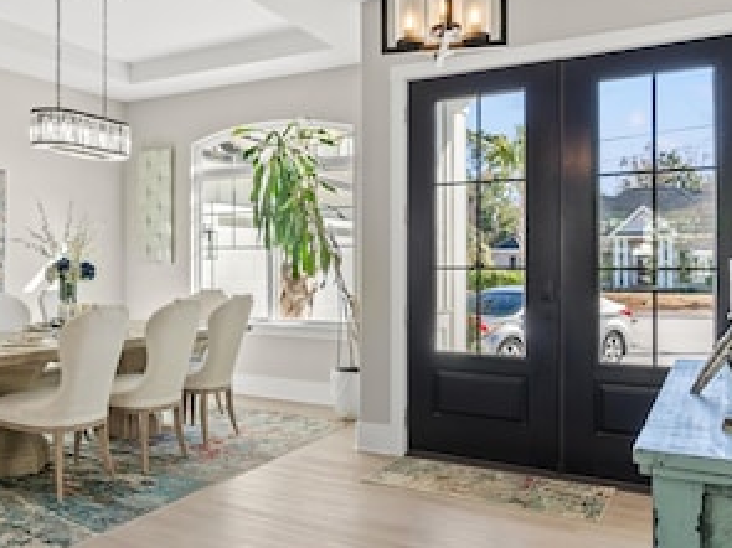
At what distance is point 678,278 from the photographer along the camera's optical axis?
4315mm

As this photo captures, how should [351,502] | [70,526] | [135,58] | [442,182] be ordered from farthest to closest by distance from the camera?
[135,58] → [442,182] → [351,502] → [70,526]

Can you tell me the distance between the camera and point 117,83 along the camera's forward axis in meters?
6.79

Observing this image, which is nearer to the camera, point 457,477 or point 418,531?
point 418,531

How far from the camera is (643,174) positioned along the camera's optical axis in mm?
4350

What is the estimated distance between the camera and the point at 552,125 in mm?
4535

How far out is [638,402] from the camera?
439 cm

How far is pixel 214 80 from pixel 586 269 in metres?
3.82

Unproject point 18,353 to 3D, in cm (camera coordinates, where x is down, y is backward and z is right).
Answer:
(40, -356, -173)

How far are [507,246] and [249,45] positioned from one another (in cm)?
301

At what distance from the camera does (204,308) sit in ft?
18.6

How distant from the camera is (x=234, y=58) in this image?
6.37 metres

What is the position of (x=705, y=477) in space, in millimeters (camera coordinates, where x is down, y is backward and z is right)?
(356, -1510, 578)

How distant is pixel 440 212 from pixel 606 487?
1749 mm

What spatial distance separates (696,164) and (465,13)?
2.12m

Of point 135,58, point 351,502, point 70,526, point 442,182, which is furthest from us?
point 135,58

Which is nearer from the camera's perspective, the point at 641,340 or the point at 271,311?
the point at 641,340

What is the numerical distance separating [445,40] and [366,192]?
2515 mm

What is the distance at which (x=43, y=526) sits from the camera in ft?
10.6

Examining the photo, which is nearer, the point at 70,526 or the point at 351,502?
the point at 70,526

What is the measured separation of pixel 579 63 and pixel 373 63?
1.21m

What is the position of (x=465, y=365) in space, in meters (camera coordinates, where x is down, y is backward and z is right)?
(0.54, -4.76, 0.55)

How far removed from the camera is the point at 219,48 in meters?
6.44
